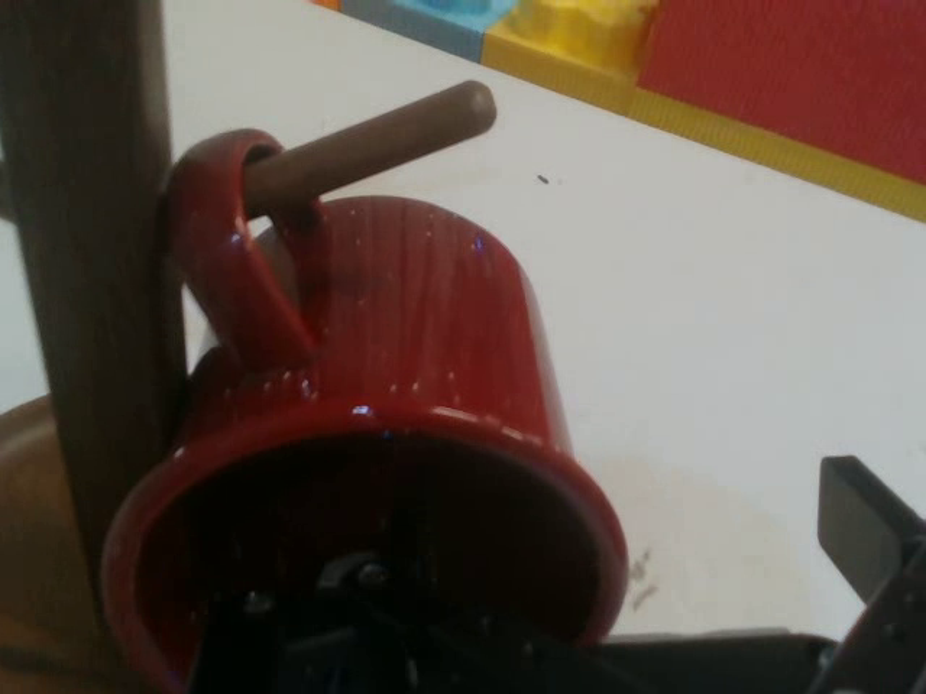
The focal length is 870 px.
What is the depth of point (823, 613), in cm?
29.3
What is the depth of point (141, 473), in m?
0.192
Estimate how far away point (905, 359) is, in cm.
40.2
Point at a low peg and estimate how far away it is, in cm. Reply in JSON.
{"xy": [368, 145], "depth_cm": 15.8}
